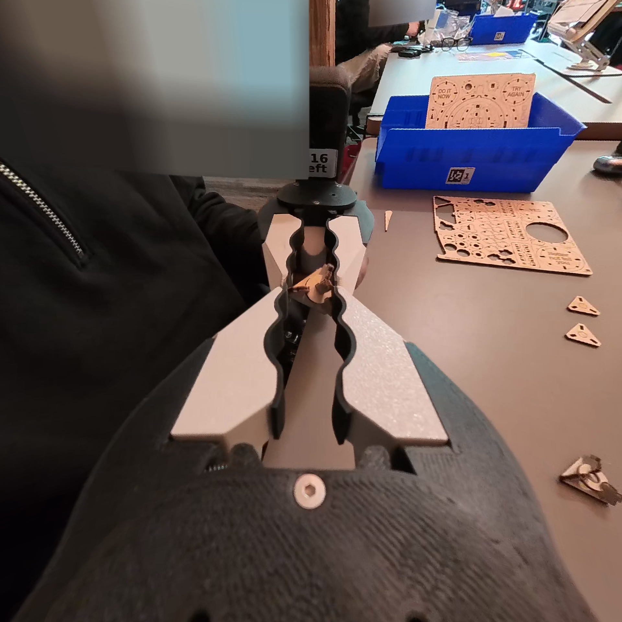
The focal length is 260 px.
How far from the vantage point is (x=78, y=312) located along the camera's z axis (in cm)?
18.7

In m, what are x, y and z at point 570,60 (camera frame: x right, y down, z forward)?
(0.980, -0.945, 0.986)

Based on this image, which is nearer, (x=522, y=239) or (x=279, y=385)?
(x=279, y=385)

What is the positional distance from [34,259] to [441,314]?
1.201 feet

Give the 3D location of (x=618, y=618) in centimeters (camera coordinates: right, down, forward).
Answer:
(18.6, 18.6, 15.8)

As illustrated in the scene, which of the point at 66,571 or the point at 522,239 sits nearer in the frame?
the point at 66,571

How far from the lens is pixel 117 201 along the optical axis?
0.230 m

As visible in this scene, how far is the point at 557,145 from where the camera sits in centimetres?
40.0

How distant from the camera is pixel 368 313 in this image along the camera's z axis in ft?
0.356

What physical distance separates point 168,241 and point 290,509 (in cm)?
28.8

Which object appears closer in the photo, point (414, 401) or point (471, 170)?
point (414, 401)

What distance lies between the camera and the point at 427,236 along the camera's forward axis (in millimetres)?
408

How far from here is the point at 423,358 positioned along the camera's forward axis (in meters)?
0.086

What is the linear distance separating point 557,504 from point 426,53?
1.780m

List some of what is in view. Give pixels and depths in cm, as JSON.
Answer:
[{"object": "upright plywood sheet", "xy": [478, 101], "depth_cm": 51.4}, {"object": "wooden assembly", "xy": [313, 286], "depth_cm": 15.2}]

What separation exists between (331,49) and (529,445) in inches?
80.41

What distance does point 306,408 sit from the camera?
25.1 centimetres

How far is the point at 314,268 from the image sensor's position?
0.253 m
